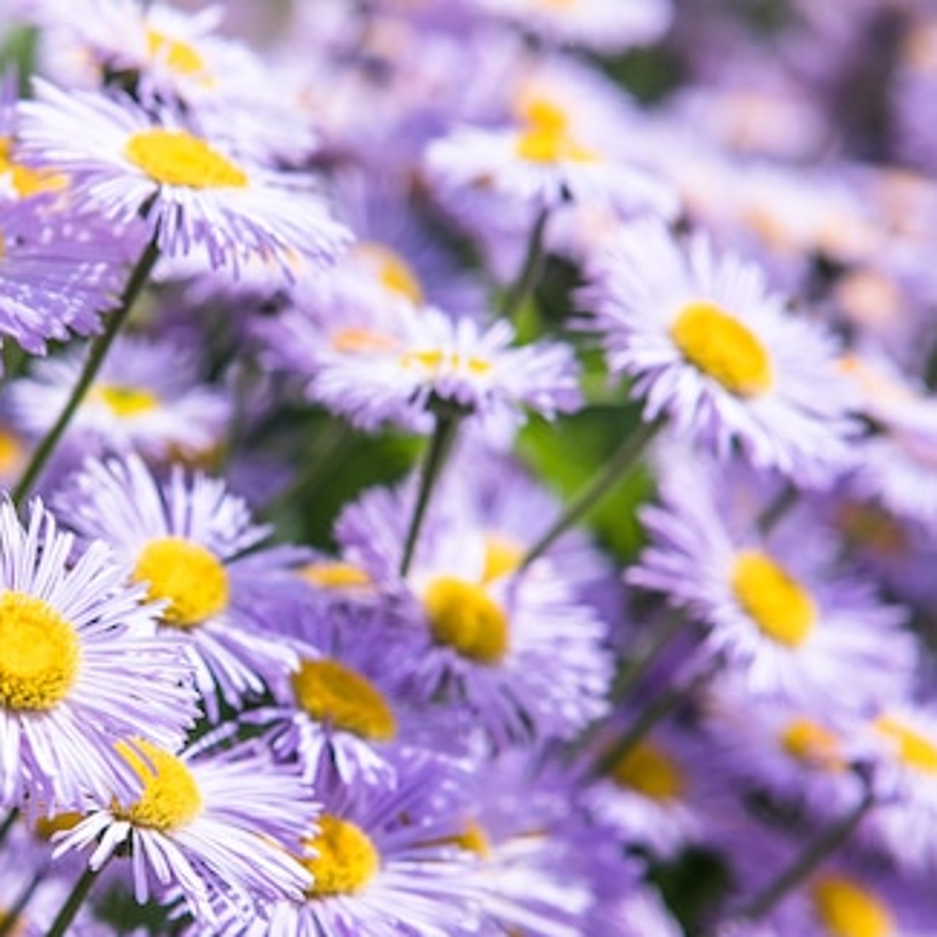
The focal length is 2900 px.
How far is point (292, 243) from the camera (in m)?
0.355
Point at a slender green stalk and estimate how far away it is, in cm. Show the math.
Position in the image: (87, 373)
Endpoints: (15, 503), (157, 246)
Apparent span = sqrt((157 - 15)**2 + (503 - 246)**2) = 294 px
Actual span ~ 3.6 cm
Distance = focal length * actual span / apparent span = 2900 * 3.6 / 294 = 35.5 cm
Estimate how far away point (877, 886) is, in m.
0.468
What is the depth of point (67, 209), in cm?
35.6
